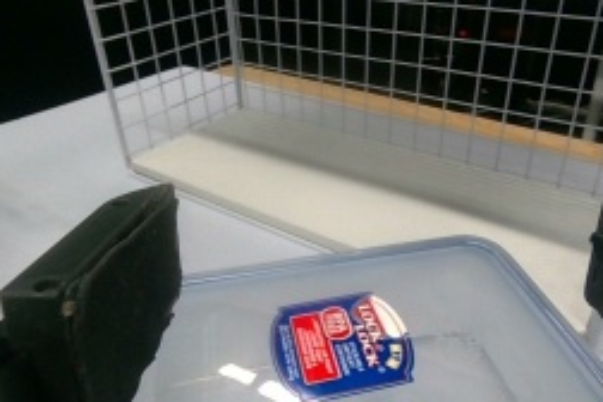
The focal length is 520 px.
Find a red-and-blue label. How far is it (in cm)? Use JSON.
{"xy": [340, 340], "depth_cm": 20.8}
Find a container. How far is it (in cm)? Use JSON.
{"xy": [386, 362], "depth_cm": 20.0}
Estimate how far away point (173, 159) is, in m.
0.475
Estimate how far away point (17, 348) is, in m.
0.063
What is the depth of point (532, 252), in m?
0.347
